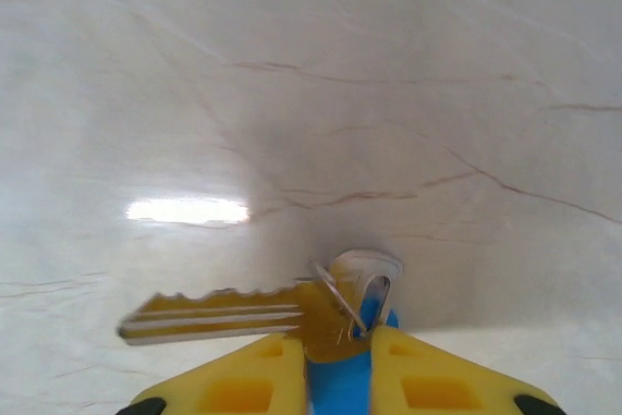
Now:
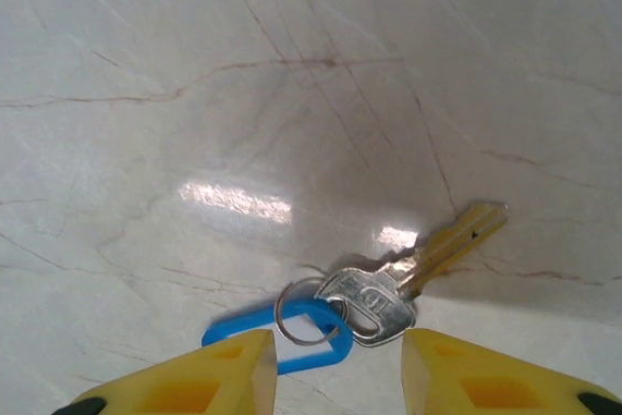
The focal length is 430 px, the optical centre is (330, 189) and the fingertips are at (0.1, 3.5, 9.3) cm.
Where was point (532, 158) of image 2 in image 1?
[288, 62]
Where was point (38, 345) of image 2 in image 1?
out of view
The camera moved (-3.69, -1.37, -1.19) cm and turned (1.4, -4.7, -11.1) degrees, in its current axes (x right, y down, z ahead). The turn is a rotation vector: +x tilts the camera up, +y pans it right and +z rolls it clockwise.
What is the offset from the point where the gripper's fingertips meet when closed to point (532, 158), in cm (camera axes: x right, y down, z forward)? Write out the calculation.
Same point in image 1: (288, 62)
Lens distortion: small
With the camera's turn undone = (288, 62) rotated by (-1.4, 4.7, 11.1) degrees = (347, 71)
Disparity in x = 347 - 532 = -185 px
Pixels from centre = 347 - 330 = 17 px
Depth = (focal length * move right - pixels from centre * move ahead) / disparity = (430 * (-3.69) - 17 * (-1.19)) / (-185) = (-1586.7 - (-20.23)) / (-185) = -1566.47 / (-185) = 8.5 cm
Right of the camera = (x - centre x) * depth / focal length = (532 - 330) * 8.5 / 430 = 4.0 cm
Down from the camera = (y - centre y) * depth / focal length = (158 - 189) * 8.5 / 430 = -0.6 cm
From the fingertips = (right, down, depth) - fingertips = (4.0, -0.6, 8.5) - (0.1, 3.5, 9.3) = (3.9, -4.1, -0.8) cm
Between the fingers? no
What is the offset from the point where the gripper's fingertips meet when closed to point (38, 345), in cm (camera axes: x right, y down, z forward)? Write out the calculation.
Same point in image 1: out of view, so can't triangulate
Depth ≈ 15.0 cm
Right of the camera = (x - centre x) * depth / focal length = (38 - 330) * 15.0 / 430 = -10.2 cm
Down from the camera = (y - centre y) * depth / focal length = (345 - 189) * 15.0 / 430 = 5.4 cm
From the fingertips = (right, down, depth) - fingertips = (-10.2, 5.4, 15.0) - (0.1, 3.5, 9.3) = (-10.3, 1.9, 5.7) cm
Between the fingers? no
